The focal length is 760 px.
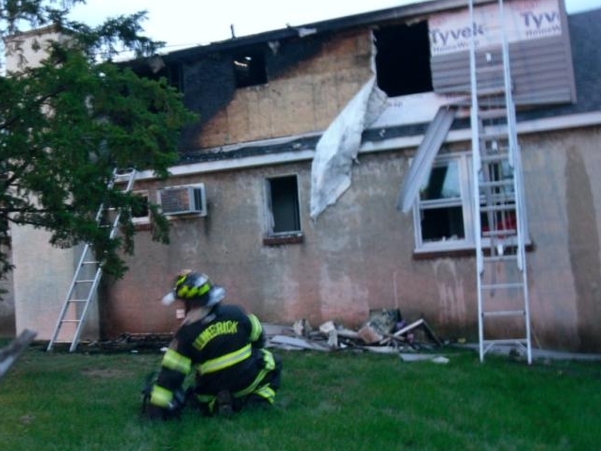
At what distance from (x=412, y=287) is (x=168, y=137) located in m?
4.23

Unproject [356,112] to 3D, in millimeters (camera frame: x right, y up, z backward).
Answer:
(843, 1700, -11399)

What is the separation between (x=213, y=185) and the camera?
12.1 m

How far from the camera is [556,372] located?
854cm

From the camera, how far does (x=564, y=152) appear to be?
10346 mm

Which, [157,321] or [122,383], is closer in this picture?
[122,383]

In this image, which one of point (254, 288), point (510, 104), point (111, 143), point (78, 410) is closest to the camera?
point (78, 410)

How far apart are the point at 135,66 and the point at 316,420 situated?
27.6ft

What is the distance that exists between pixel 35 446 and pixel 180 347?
4.28ft

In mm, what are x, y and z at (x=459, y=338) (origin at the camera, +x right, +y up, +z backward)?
(2244, -1599, -10696)

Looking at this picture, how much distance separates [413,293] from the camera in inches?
431

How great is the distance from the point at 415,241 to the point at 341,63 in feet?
10.2

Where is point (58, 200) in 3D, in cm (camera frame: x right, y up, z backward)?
(-254, 27, -796)

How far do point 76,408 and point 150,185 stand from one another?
6.32m

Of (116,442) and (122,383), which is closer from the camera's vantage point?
(116,442)

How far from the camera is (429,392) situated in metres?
7.31

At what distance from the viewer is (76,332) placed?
37.5 ft

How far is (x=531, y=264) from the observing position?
1039 centimetres

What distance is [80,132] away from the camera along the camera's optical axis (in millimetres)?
7733

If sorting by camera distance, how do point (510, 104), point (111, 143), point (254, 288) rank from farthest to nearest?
point (254, 288)
point (510, 104)
point (111, 143)

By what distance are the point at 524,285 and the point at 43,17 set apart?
6388 millimetres

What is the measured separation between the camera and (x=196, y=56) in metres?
12.8

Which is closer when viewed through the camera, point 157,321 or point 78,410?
point 78,410
